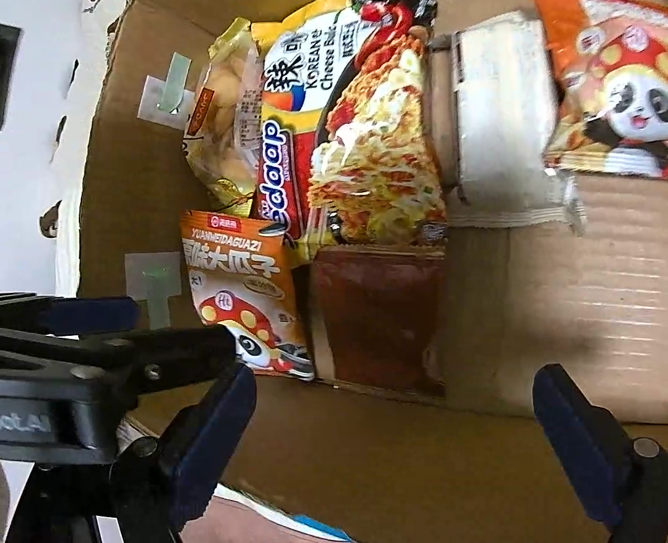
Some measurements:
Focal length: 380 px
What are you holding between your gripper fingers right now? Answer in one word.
Nothing
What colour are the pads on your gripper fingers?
The pads on my gripper fingers are dark navy blue.
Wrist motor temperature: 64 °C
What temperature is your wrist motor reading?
64 °C
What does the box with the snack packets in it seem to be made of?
The box seems to be made of cardboard.
the depth at the surface at (525, 513)? Use inches.
4 inches
How far back from the lens is the surface at (503, 391)? Use inches.
7 inches
Between the surface at (358, 347) and the white packet near (504, 116), which is further from where the shot was taken?
the surface at (358, 347)
Range to the orange panda packet near (245, 289)? Use inches.
8 inches
